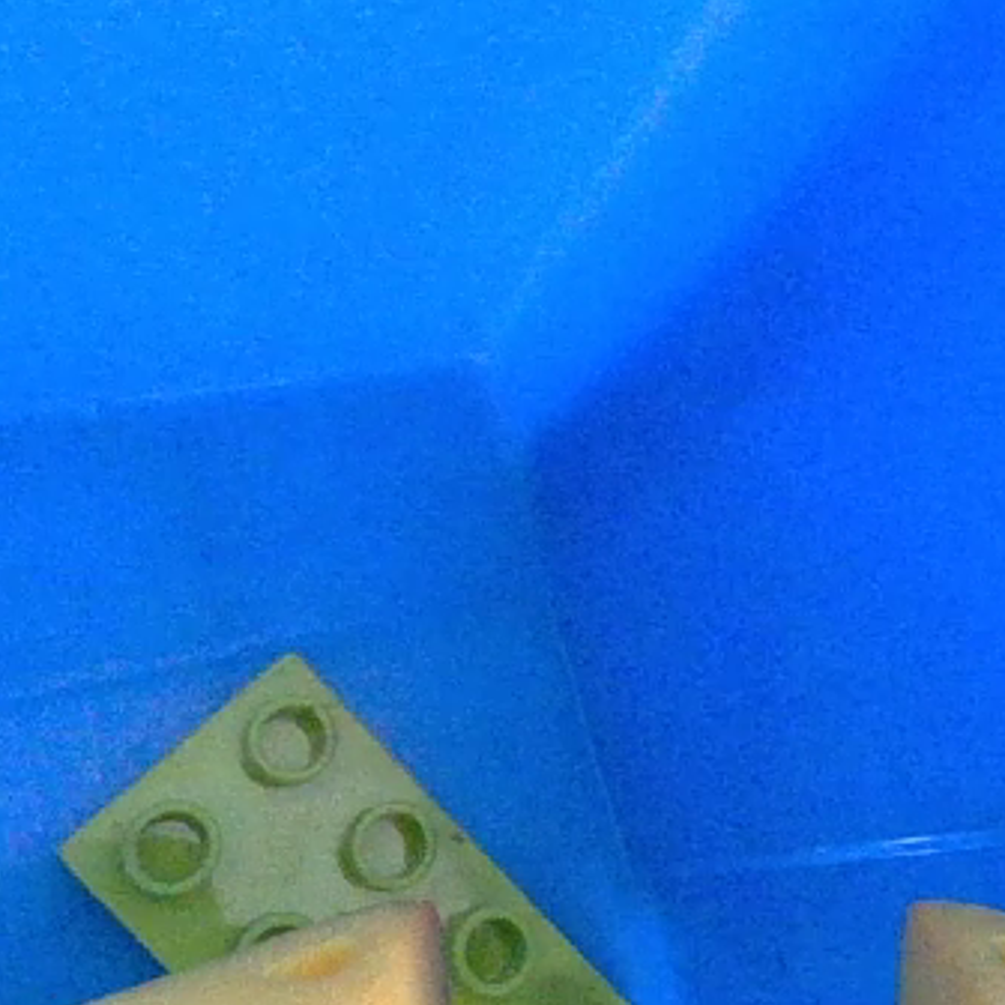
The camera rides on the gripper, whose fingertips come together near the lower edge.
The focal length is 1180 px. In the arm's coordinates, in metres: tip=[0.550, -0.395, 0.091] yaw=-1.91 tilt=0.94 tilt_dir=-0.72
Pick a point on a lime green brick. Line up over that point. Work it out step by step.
Lime green brick: at (294, 836)
Going straight down, the gripper lands at: (488, 983)
Offset right in the image ≈ -0.022 m
Offset up in the image ≈ 0.014 m
Image right, in the arm's axes = (cos(yaw), sin(yaw)) = (cos(-1.91), sin(-1.91)) = (-0.333, -0.943)
Image up, in the arm's axes = (-sin(yaw), cos(yaw)) = (0.943, -0.333)
Move = offset right × image right + offset up × image up = -0.022 × (-0.333, -0.943) + 0.014 × (0.943, -0.333) = (0.021, 0.016) m
New position = tip + move = (0.550, -0.395) + (0.021, 0.016) = (0.571, -0.379) m
Distance to move = √(0.021² + 0.016²) = 0.026 m
Lined up to begin with (within 0.02 m)? 0.026 ≥ 0.02, so no
